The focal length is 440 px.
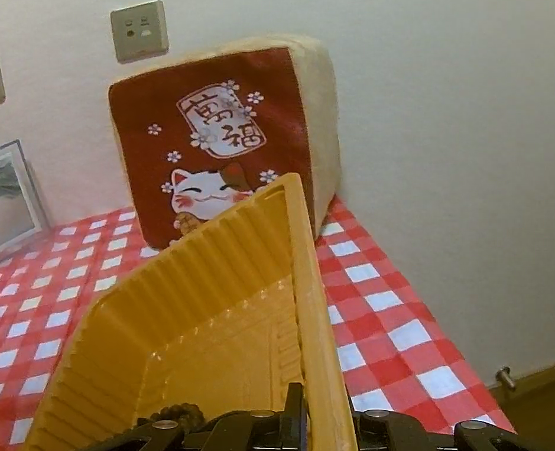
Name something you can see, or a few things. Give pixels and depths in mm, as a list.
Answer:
- counter [377,304]: 370 mm
- yellow tray [200,316]: 313 mm
- cat cushion [223,139]: 469 mm

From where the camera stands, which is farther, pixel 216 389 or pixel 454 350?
pixel 454 350

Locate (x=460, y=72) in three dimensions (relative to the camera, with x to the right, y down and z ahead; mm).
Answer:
(325, -290, 729)

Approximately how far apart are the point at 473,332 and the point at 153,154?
84.2cm

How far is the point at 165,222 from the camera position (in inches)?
20.67

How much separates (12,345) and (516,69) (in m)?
0.92

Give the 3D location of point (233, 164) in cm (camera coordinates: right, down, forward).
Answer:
(-4.7, -6.6, 47.2)

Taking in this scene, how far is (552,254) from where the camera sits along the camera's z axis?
3.020ft

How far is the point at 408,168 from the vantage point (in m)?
0.79

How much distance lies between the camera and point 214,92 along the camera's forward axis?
44.8 cm

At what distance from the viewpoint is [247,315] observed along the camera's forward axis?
0.942 ft

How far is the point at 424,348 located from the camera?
309 millimetres

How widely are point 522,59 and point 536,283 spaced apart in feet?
1.78

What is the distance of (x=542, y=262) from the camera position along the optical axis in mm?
924

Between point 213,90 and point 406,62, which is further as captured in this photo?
point 406,62

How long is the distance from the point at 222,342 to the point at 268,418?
0.19 metres

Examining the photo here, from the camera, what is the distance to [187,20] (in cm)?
64.2

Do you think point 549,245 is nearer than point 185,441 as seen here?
No
